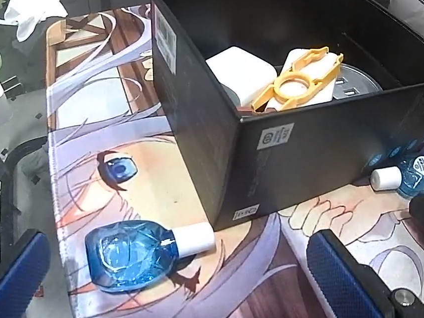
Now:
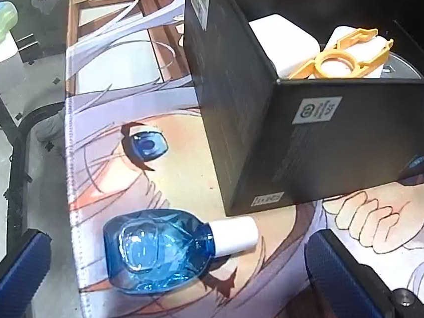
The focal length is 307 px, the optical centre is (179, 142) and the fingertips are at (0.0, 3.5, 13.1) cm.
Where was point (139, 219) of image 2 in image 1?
[114, 230]
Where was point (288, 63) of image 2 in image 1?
[249, 91]
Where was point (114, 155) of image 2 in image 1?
[92, 180]
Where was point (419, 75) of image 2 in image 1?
[372, 81]
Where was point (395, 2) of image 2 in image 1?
[346, 18]
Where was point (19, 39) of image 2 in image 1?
[4, 81]
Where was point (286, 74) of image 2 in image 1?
[249, 101]
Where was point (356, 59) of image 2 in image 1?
[310, 77]
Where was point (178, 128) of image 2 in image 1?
[145, 153]
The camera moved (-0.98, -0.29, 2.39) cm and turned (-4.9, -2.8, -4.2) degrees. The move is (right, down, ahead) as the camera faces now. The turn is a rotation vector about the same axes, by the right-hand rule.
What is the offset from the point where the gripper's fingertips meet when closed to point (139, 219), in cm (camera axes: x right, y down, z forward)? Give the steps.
In image 1: (114, 230)
Lens distortion: too large to triangulate
Depth ≈ 10.7 cm
Right of the camera = (x - centre x) · depth / focal length = (139 - 179) · 10.7 / 307 = -1.4 cm
Down from the camera = (y - centre y) · depth / focal length = (219 - 142) · 10.7 / 307 = 2.7 cm
From the fingertips = (right, down, depth) - fingertips = (-1.4, 2.7, 10.7) - (0.0, 3.5, 13.1) = (-1.4, -0.8, -2.4) cm
Is that point where the fingertips would close? maybe
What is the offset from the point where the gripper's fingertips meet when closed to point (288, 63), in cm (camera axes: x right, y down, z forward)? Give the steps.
In image 1: (249, 91)
Lens distortion: too large to triangulate
Depth ≈ 14.3 cm
Right of the camera ≈ 5.5 cm
Down from the camera ≈ -4.0 cm
From the fingertips = (right, down, depth) - fingertips = (5.5, -4.0, 14.3) - (0.0, 3.5, 13.1) = (5.5, -7.5, 1.2) cm
Is that point where the fingertips would close? no
